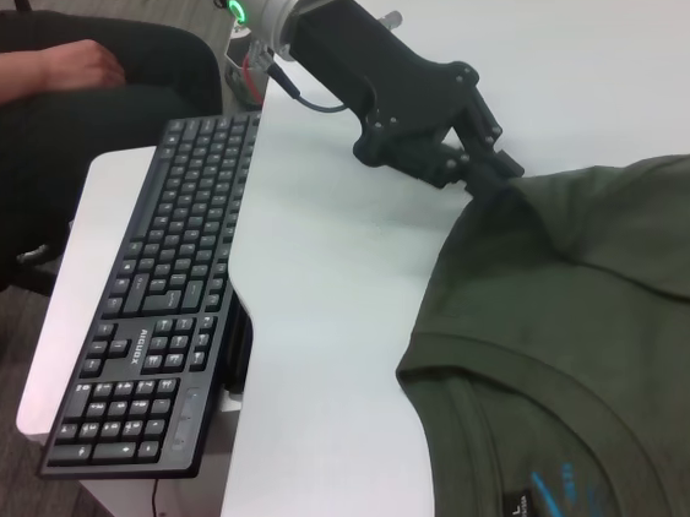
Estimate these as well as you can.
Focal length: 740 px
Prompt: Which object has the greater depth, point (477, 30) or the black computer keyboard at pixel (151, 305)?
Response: The black computer keyboard at pixel (151, 305)

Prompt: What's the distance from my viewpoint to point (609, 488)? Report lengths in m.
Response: 0.307 m

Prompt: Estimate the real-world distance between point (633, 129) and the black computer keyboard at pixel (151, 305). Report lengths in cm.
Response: 42.8 cm

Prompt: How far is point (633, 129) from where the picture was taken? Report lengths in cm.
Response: 44.6 cm

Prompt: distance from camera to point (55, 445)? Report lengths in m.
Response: 0.586 m

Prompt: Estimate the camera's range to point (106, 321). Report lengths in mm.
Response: 667 mm

